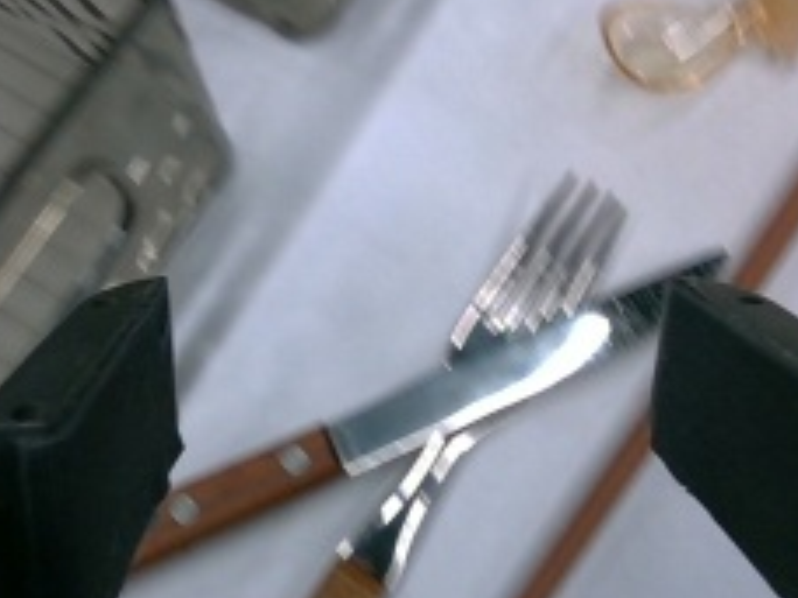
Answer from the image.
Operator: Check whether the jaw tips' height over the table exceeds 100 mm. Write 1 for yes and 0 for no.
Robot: 0
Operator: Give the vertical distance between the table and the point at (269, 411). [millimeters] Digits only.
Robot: 0
